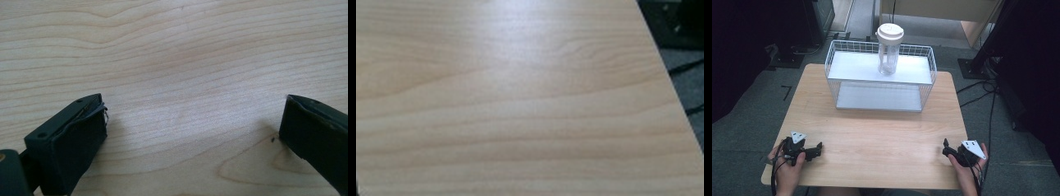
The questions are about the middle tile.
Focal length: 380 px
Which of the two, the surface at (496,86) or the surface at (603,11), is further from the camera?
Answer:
surface at (603,11)
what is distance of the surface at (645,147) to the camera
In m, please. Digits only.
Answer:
0.162
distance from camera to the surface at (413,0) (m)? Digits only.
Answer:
0.221
